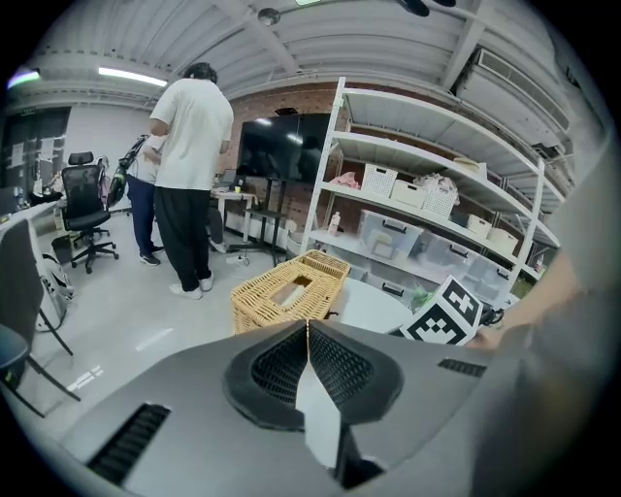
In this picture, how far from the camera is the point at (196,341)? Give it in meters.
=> 0.76 metres from the camera.
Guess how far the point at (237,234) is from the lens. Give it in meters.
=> Depth: 2.47 metres.
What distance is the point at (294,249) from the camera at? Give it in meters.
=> 1.63 metres from the camera.
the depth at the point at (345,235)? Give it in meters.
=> The point at (345,235) sits about 1.46 metres away.
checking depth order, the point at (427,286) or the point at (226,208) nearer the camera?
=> Closer: the point at (427,286)
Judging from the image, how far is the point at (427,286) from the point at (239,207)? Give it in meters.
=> It comes to 2.82 metres.
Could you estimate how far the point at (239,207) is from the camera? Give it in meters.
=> It's 2.29 metres away.
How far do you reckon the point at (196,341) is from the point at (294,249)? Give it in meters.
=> I'd say 1.23 metres.
